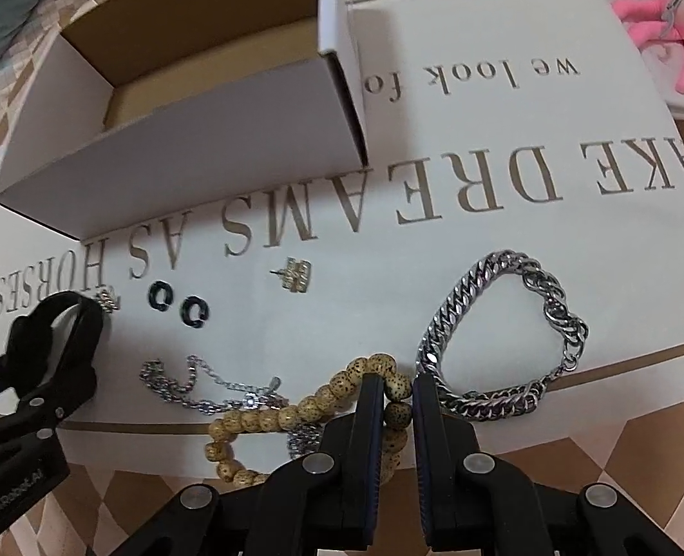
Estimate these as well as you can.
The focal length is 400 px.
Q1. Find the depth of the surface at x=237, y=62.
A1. 0.204m

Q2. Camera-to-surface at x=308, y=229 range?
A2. 0.170m

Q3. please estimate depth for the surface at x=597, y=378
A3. 0.129m

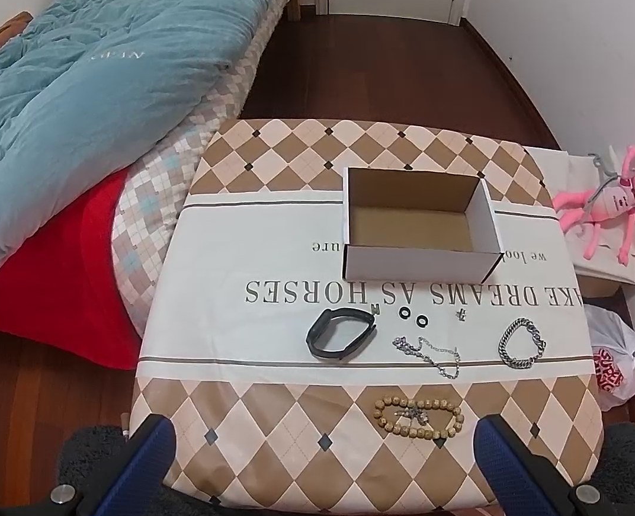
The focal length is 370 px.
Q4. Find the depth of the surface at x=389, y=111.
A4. 1.366m

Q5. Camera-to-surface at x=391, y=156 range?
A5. 0.554m

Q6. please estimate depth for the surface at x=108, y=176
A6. 0.469m

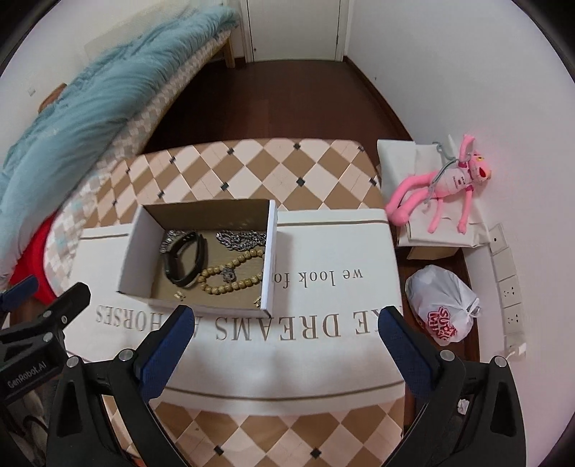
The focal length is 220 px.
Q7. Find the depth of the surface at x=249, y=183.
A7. 0.341m

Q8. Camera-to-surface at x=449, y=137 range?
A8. 0.603m

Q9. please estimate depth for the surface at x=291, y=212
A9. 0.316m

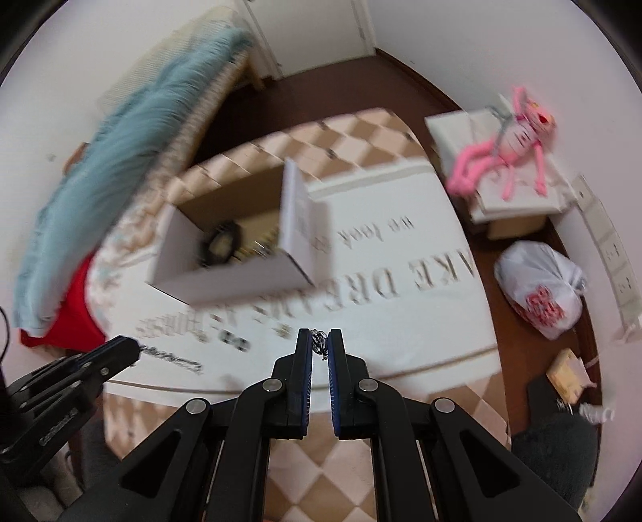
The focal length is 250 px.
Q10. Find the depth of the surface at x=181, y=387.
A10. 0.248m

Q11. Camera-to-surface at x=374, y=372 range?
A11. 0.203m

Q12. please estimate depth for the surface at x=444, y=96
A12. 0.914m

